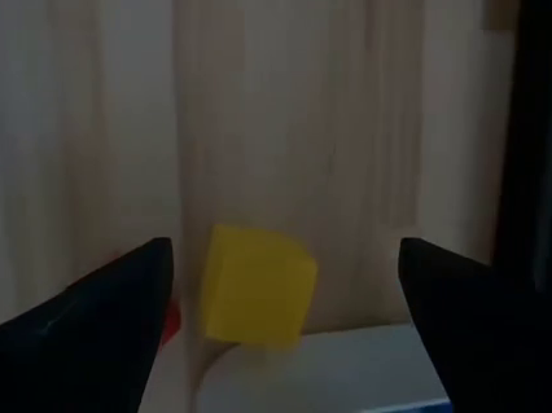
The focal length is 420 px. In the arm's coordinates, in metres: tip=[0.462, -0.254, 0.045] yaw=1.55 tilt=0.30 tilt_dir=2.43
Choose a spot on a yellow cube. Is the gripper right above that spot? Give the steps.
Yellow cube: at (261, 271)
Going straight down, the gripper lands at: (252, 214)
Error right in the picture ≈ -0.003 m
Error up in the picture ≈ -0.012 m
Picture right, in the arm's axes = (cos(yaw), sin(yaw)) = (cos(1.55), sin(1.55)) = (0.021, 1.000)
Picture up, in the arm's axes = (-sin(yaw), cos(yaw)) = (-1.000, 0.021)
Move = error right * picture right + error up * picture up = -0.003 * (0.021, 1.000) + (-0.012) * (-1.000, 0.021) = (0.012, -0.003) m
Goal = tip + move = (0.462, -0.254) + (0.012, -0.003) = (0.474, -0.257) m
Length of the move = sqrt(0.012^2 + (-0.003)^2) = 0.012 m
Lined up (within 0.02 m)? 0.012 < 0.02, so yes
